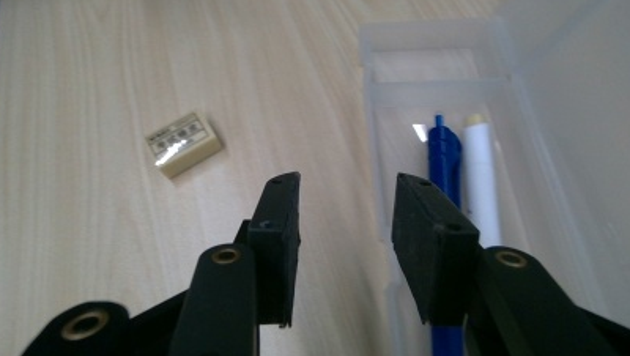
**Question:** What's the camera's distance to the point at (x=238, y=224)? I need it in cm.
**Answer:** 16.4 cm

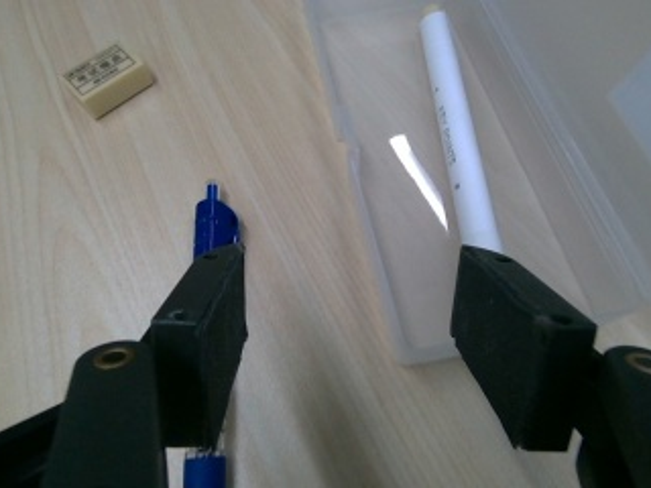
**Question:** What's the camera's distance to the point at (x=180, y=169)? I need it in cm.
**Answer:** 18.0 cm

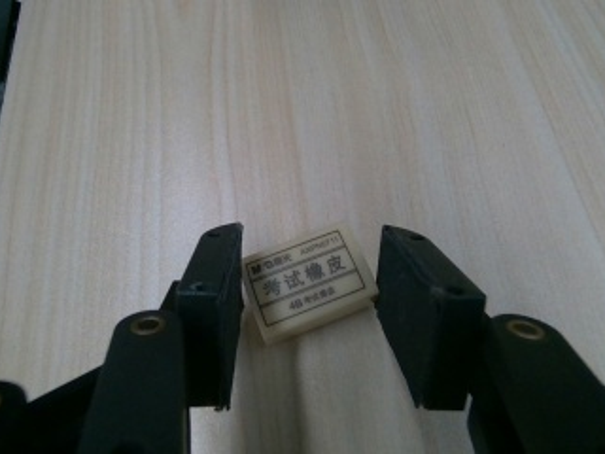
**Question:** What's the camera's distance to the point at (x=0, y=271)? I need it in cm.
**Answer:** 12.0 cm

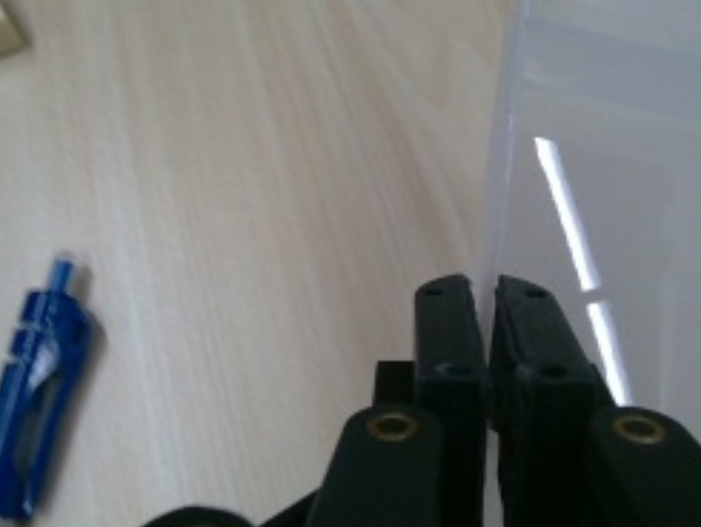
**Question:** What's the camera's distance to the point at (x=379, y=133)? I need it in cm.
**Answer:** 18.5 cm

